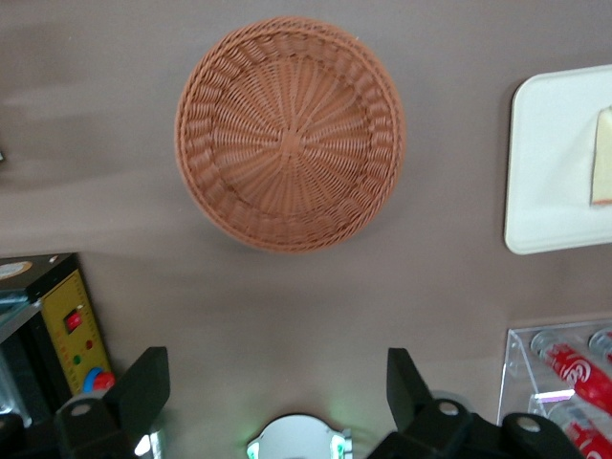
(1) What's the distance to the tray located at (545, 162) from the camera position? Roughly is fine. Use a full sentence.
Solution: In camera coordinates, the tray located at (545, 162) has a depth of 545 mm.
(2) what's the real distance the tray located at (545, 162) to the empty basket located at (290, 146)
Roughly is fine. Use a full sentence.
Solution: The Euclidean distance from the tray located at (545, 162) to the empty basket located at (290, 146) measures 378 mm.
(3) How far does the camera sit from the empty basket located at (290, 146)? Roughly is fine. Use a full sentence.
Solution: The depth of the empty basket located at (290, 146) is 512 mm.
